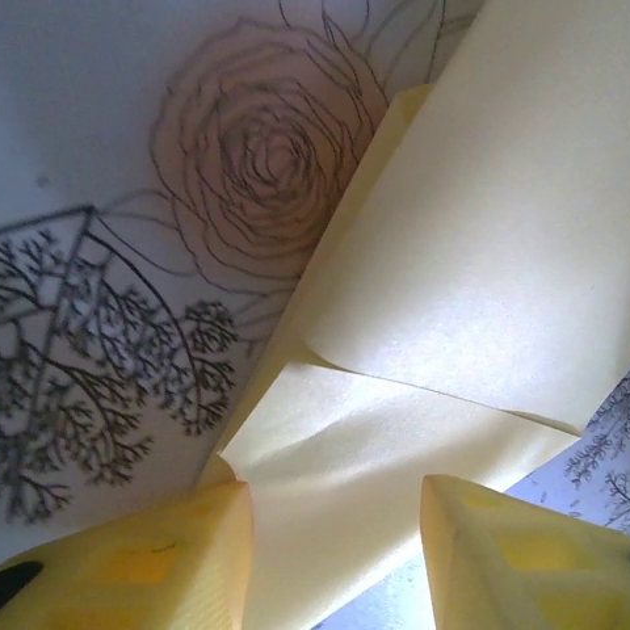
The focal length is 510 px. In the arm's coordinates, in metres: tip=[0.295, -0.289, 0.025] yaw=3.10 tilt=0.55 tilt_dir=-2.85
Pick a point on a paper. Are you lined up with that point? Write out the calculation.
Paper: at (550, 213)
Where the gripper would land: (319, 486)
Error right in the picture ≈ 0.049 m
Error up in the picture ≈ 0.050 m
Picture right, in the arm's axes = (cos(yaw), sin(yaw)) = (cos(3.10), sin(3.10)) = (-0.999, 0.042)
Picture up, in the arm's axes = (-sin(yaw), cos(yaw)) = (-0.042, -0.999)
Move = error right · picture right + error up · picture up = 0.049 · (-0.999, 0.042) + 0.050 · (-0.042, -0.999) = (-0.051, -0.048) m
New position = tip + move = (0.295, -0.289) + (-0.051, -0.048) = (0.244, -0.337) m
Length of the move = √((-0.051)² + (-0.048)²) = 0.070 m
Lined up (within 0.02 m)? 0.070 ≥ 0.02, so no
